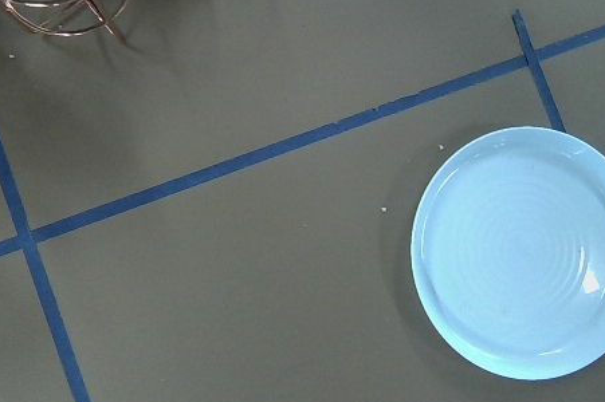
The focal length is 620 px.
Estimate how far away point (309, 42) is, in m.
0.47
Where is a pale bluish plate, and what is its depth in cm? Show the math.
Location: (529, 236)
Edges: (529, 127), (529, 378)
Size in pixels = 378 - 127 = 251 px
Real size ≈ 18.5 cm
Depth = focal length × real size / size in pixels = 620 × 18.5 / 251 = 45.7 cm
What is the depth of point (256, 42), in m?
0.46
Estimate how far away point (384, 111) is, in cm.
47.1
